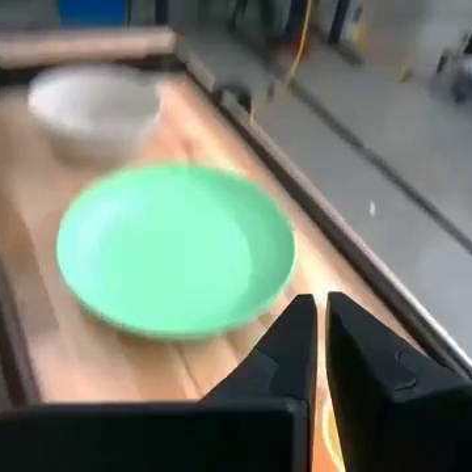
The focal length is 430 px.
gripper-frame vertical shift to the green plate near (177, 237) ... Down 12.0 cm
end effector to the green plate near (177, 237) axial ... 37.0 cm
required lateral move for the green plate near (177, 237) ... Left
